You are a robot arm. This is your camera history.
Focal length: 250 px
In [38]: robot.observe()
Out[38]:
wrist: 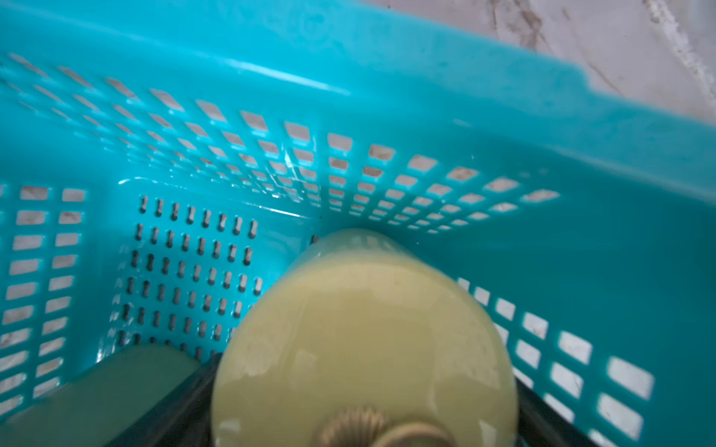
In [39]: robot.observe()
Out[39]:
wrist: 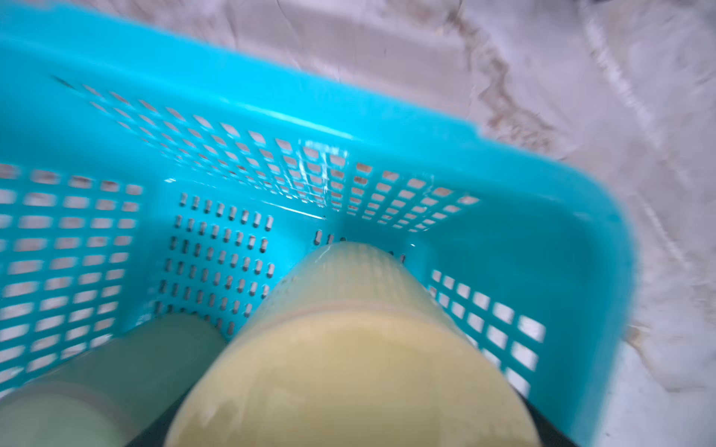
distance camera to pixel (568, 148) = 18.5 centimetres.
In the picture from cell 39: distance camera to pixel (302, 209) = 17.8 centimetres.
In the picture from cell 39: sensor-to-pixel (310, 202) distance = 16.7 centimetres.
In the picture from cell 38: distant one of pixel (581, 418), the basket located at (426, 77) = Pixel (581, 418).
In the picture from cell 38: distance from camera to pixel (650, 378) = 6.6 centimetres.
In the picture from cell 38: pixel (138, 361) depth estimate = 13.2 centimetres.
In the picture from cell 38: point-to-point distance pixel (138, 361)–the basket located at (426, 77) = 18.0 centimetres.
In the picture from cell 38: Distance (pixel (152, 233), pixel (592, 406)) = 20.4 centimetres.
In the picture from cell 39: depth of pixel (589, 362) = 8.1 centimetres.
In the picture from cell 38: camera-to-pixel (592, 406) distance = 7.5 centimetres.
